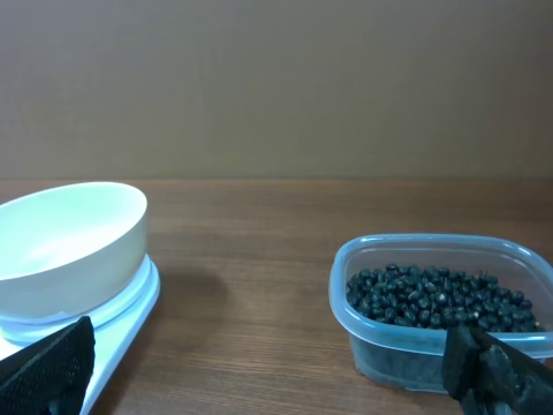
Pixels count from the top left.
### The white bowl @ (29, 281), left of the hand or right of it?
Left.

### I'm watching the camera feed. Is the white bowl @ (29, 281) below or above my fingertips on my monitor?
Above.

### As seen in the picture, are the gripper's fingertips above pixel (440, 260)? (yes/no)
No.

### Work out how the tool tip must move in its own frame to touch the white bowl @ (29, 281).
Left by 17.4 centimetres / down by 8.6 centimetres / forward by 14.3 centimetres.

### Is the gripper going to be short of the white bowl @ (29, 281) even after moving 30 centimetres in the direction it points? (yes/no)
No.

